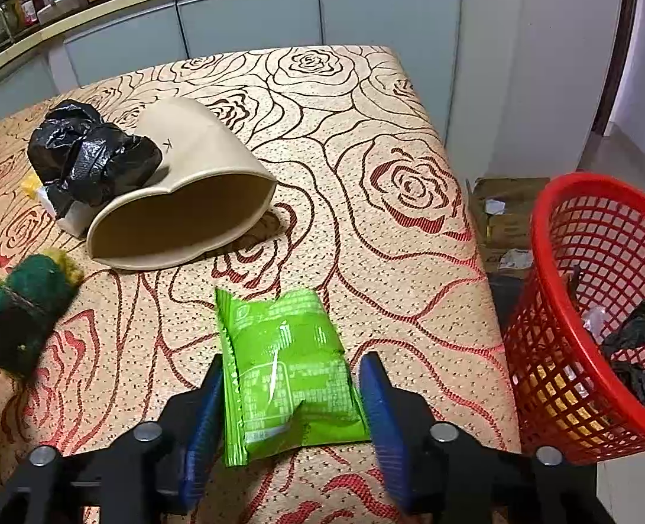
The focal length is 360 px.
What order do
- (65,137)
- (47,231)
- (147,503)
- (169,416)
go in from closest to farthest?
(147,503), (169,416), (65,137), (47,231)

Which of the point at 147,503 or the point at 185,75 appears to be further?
the point at 185,75

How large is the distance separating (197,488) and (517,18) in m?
0.86

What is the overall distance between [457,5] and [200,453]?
3.499ft

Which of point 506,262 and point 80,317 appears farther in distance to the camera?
point 506,262

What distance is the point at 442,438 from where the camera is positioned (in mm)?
72

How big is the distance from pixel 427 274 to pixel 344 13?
0.89 meters

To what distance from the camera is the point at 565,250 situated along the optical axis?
0.822 ft

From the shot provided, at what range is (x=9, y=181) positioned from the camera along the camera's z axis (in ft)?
0.81

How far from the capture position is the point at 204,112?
16.8 cm

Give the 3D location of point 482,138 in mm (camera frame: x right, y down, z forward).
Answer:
(421, -323, 849)

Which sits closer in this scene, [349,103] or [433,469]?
[433,469]

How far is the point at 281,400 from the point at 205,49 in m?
0.98

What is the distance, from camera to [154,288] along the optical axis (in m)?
0.15

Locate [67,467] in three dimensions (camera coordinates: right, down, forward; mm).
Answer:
(-56, 45, 56)

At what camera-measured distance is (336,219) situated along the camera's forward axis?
0.18 m

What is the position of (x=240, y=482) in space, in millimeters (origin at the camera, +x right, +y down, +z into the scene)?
(-26, 71, 100)

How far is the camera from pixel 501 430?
107 mm

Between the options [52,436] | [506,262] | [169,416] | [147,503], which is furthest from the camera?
[506,262]

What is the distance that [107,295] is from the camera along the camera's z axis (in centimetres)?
15.3

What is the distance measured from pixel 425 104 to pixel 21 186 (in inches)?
40.91

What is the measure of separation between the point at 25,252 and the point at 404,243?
0.747 ft

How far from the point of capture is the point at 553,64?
0.62m
